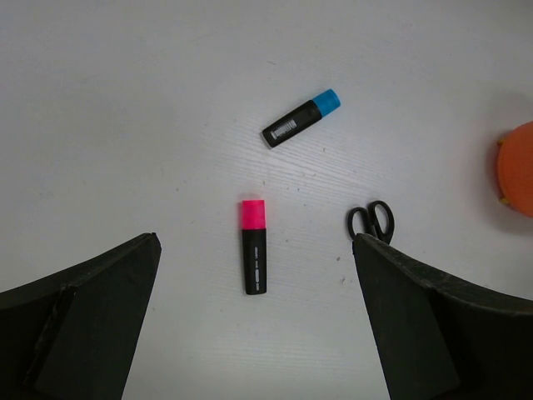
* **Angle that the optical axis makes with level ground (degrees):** 73 degrees
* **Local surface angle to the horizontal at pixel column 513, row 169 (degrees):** 83 degrees
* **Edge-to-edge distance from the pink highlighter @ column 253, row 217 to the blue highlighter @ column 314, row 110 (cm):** 6.4 centimetres
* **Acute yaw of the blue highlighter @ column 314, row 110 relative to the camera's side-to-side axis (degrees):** 35 degrees
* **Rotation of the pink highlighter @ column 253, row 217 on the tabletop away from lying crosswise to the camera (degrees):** 89 degrees
